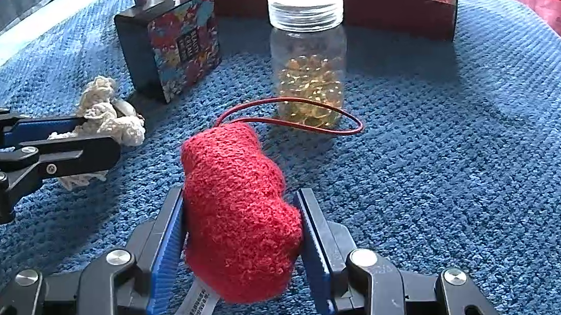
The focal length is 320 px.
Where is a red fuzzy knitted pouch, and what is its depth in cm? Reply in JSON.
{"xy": [235, 205], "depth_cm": 10.0}
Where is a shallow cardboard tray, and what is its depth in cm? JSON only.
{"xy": [399, 9], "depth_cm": 24.2}
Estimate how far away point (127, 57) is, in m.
0.227
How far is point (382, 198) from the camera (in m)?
0.142
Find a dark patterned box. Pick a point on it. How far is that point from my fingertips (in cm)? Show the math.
Where the fingertips would meet: at (240, 203), depth ~ 12.9 cm
Dark patterned box: at (171, 41), depth ~ 21.1 cm
Forward = object depth - fingertip depth = 21.1 - 12.9 = 8.2 cm
Right of the fingertips ~ -4.7 cm
Down from the fingertips ~ -8.9 cm
Straight-line distance = sqrt(forward**2 + right**2 + down**2) = sqrt(8.2**2 + (-4.7)**2 + (-8.9)**2) = 13.0 cm
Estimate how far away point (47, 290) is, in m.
0.064
